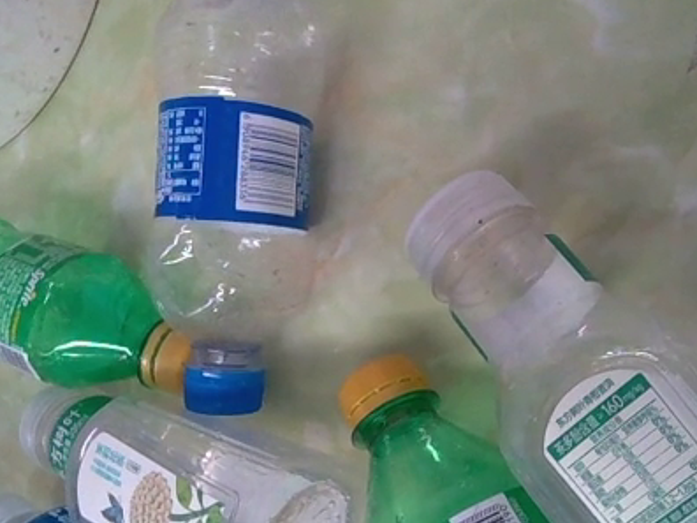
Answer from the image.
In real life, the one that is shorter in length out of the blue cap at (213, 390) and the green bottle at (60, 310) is the blue cap.
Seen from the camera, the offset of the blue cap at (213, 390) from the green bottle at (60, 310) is 69 mm to the right, 30 mm down and 24 mm back.
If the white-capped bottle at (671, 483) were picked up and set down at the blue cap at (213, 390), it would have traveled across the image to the left.
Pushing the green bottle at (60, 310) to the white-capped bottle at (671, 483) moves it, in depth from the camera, closer
